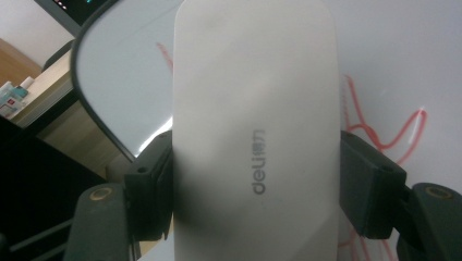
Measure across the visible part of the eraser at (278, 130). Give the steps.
True span ≈ 6.0 cm
Opposite edges: (173, 130), (339, 130)
Span in pixels = 339 - 173 = 166 px
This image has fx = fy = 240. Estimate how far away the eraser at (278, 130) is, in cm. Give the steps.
Distance = focal length × true span / span in pixels = 240 × 6.0 / 166 = 8.7 cm
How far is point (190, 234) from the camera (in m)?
0.085
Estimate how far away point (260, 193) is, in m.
0.084
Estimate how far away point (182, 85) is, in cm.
8.5
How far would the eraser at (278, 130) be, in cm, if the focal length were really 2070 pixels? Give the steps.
Distance = focal length × true span / span in pixels = 2070 × 6.0 / 166 = 74.8 cm
